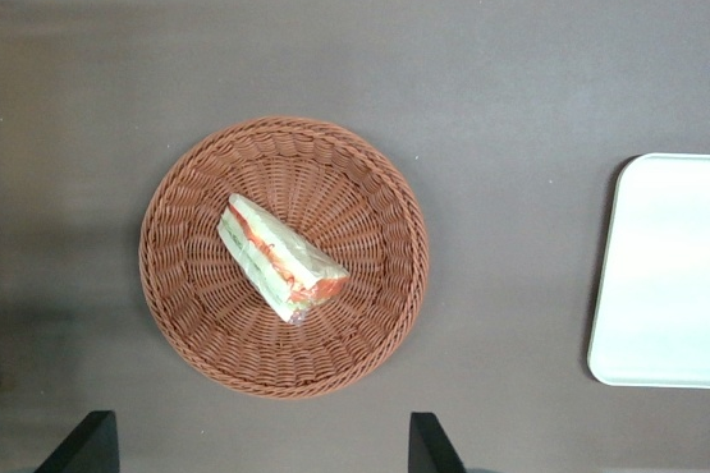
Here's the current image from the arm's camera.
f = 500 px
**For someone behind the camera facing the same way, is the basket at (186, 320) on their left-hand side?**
yes

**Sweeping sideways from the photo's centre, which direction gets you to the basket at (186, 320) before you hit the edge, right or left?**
left

